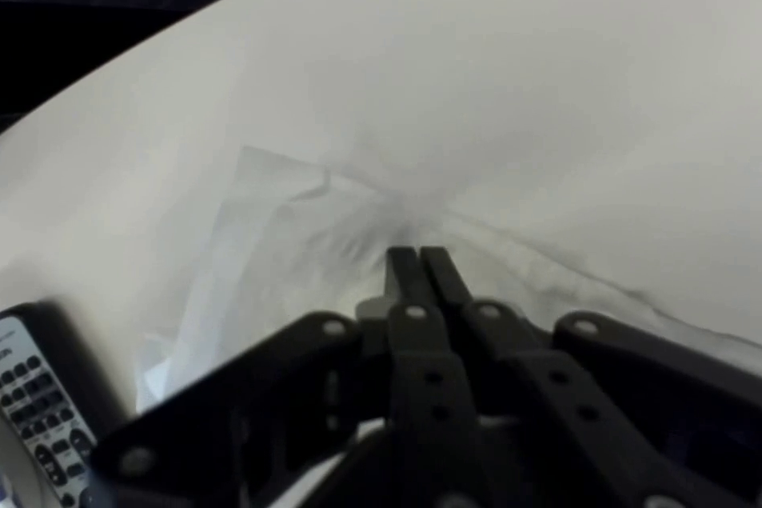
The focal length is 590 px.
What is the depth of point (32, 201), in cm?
25.3
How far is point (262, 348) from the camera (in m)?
0.113
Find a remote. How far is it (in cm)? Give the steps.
Location: (30, 358)
Edges: (13, 429), (100, 373)
Apparent span = sqrt((100 - 13)^2 + (429 - 373)^2) = 103 px
True span ≈ 4.7 cm
Depth = focal length * true span / apparent span = 590 * 4.7 / 103 = 26.9 cm
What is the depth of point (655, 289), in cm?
16.7
